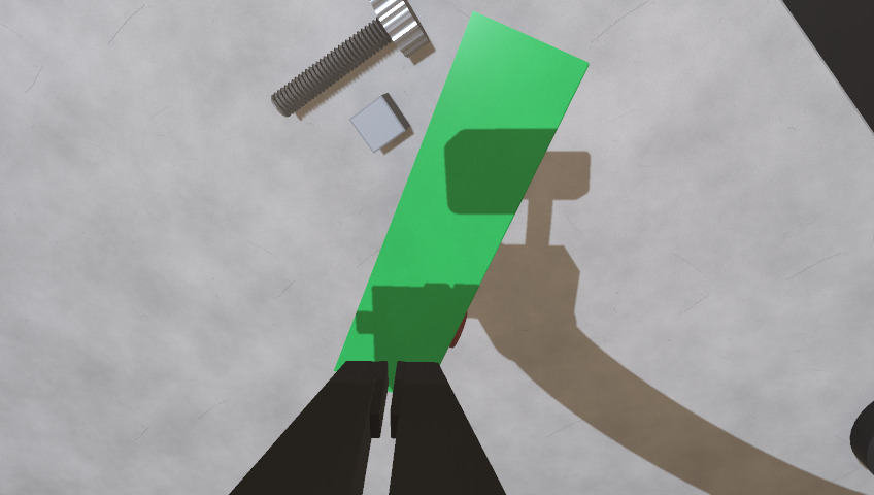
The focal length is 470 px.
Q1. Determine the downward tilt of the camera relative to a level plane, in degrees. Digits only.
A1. 68

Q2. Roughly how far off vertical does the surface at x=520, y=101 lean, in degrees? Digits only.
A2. 90

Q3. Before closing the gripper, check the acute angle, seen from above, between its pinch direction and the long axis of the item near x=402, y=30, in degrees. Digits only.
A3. 33

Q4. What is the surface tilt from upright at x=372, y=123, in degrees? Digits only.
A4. 90

